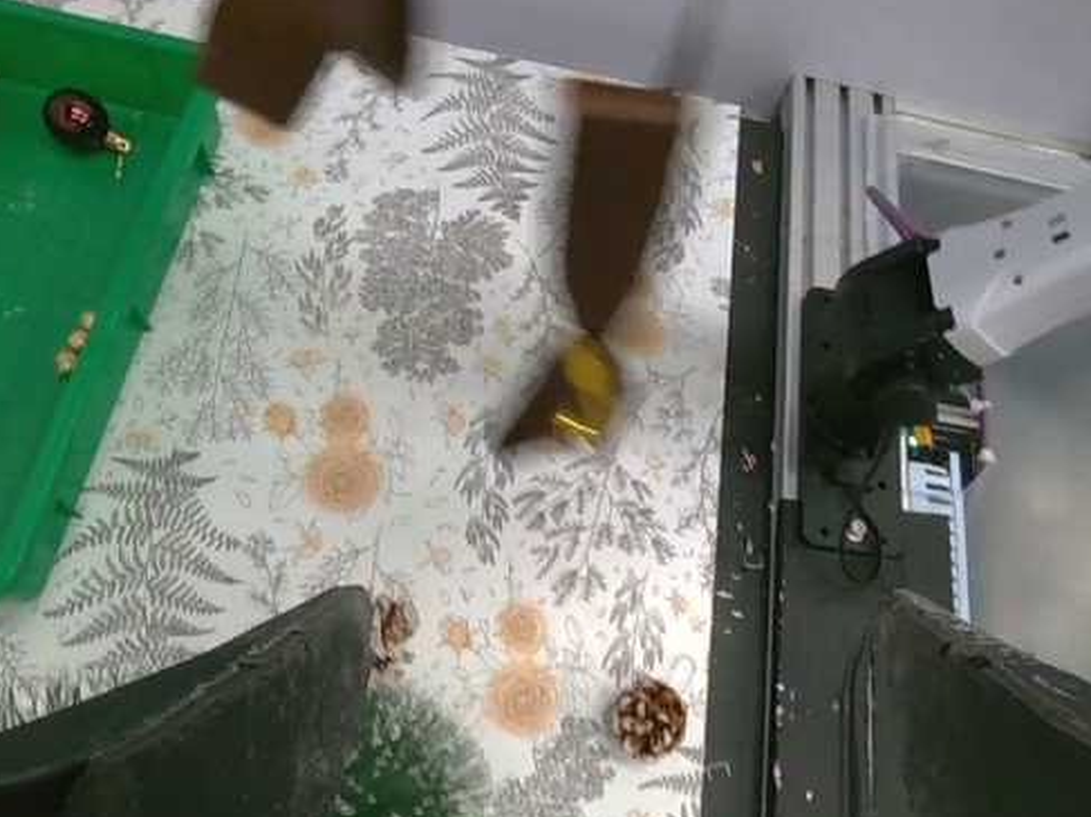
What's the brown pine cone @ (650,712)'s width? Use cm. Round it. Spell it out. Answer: Four centimetres
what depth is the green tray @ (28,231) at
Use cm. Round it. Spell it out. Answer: Fifty-five centimetres
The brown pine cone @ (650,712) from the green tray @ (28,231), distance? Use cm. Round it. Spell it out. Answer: Forty-nine centimetres
